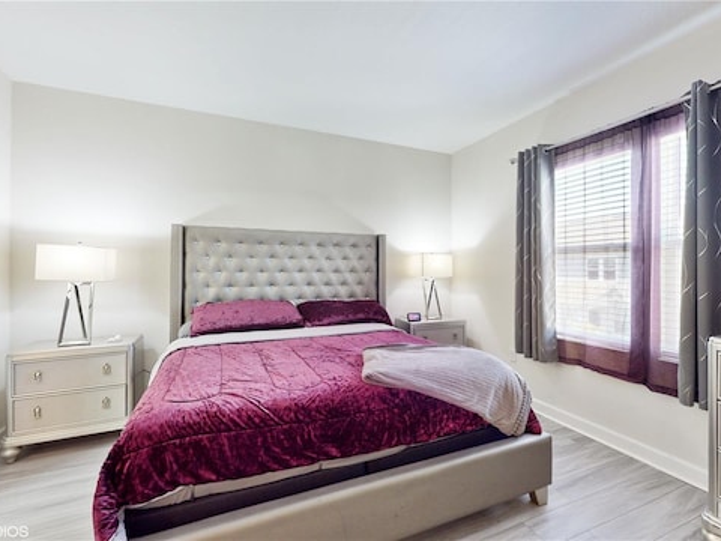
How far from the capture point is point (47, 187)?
2956mm

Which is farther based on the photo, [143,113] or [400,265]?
[400,265]

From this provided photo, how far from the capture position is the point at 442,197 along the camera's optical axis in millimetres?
4188

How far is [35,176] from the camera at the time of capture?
2925 mm

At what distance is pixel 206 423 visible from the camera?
53.9 inches

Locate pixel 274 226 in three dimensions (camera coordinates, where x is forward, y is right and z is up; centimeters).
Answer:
(356, -78, 41)

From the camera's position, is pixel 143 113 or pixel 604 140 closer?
pixel 604 140

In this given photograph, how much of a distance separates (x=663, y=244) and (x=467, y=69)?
1.66 m

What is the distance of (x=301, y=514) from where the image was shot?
4.58 feet

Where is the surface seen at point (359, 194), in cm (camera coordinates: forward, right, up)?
(385, 1, 77)

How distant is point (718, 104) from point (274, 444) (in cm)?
270

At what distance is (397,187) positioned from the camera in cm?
400

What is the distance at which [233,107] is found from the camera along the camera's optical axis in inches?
126

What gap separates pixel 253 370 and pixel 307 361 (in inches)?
11.1

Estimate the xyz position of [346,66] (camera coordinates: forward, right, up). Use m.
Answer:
(2.51, -0.08, 1.35)

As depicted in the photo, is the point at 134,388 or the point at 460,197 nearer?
the point at 134,388

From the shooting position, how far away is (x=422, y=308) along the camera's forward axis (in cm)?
409

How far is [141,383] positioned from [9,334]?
35.9 inches

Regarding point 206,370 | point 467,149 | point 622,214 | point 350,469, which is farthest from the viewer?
point 467,149

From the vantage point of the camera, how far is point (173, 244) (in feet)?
10.4

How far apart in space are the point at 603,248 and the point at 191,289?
3.17 meters

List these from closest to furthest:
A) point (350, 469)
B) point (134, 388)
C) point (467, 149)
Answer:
1. point (350, 469)
2. point (134, 388)
3. point (467, 149)

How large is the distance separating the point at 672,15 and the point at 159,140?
3.57 m
